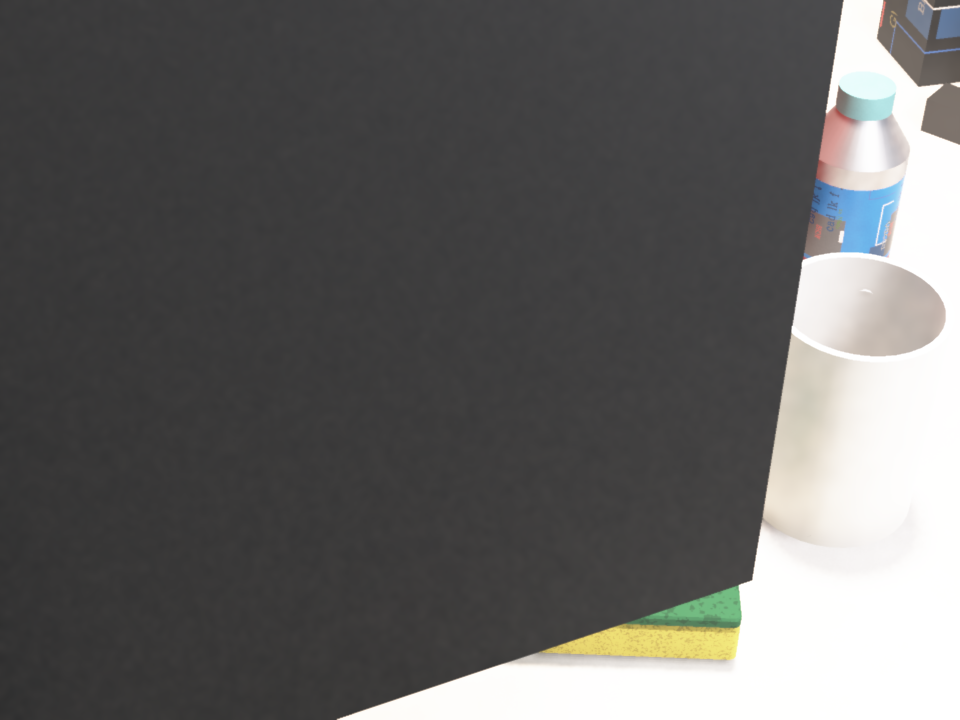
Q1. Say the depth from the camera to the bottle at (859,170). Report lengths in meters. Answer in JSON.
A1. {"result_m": 0.825}

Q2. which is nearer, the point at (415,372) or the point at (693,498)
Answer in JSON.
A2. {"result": "point at (415,372)"}

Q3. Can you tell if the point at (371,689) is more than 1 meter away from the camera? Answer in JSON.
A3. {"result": false}

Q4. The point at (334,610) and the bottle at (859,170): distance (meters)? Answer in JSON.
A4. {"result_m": 0.436}

